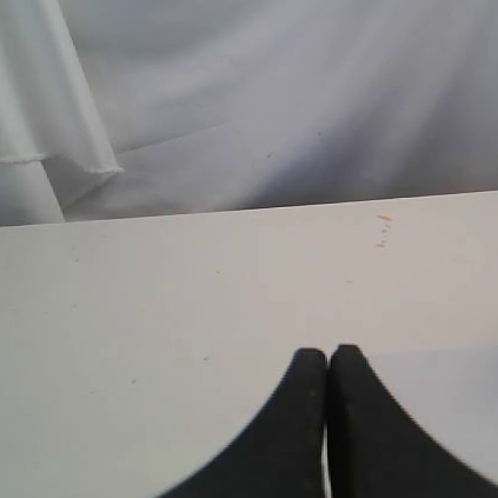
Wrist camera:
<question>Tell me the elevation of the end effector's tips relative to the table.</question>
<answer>around 196 millimetres</answer>
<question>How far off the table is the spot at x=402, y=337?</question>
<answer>around 0 millimetres</answer>
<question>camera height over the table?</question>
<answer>around 280 millimetres</answer>
